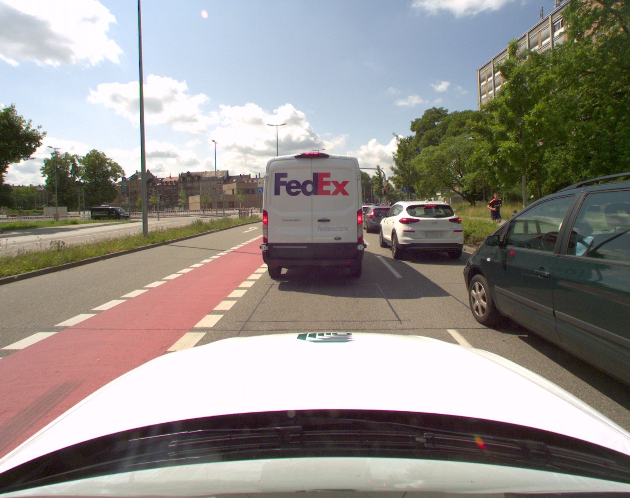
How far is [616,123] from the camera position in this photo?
660 inches

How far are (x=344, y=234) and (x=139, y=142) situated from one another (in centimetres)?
1157

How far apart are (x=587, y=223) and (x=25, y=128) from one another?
36954 mm

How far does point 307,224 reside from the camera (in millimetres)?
6364

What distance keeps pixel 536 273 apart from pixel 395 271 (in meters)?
4.70

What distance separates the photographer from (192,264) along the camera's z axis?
9168 millimetres

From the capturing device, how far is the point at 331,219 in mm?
6330

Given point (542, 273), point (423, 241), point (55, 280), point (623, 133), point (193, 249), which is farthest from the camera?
point (623, 133)

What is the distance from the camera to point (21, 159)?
27.2 meters

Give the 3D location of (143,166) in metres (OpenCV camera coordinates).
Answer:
(-7.28, -3.46, 14.00)

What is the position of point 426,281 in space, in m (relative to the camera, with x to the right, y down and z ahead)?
(2.20, 0.60, 6.77)

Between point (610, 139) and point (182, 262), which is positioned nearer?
point (182, 262)

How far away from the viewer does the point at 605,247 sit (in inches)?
108

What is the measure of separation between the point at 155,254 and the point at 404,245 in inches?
309

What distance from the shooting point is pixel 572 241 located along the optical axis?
10.2 feet

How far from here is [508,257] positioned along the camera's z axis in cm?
361

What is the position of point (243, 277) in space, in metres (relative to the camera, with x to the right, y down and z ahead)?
(-1.54, 0.57, 7.43)

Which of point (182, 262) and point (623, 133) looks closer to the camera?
point (182, 262)

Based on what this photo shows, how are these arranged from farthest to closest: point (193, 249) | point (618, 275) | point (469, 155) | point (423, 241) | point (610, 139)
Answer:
point (469, 155)
point (610, 139)
point (193, 249)
point (423, 241)
point (618, 275)

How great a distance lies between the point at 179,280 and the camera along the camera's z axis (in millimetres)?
7239

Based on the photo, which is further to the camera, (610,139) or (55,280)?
(610,139)

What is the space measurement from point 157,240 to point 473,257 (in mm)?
12334

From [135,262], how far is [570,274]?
974cm
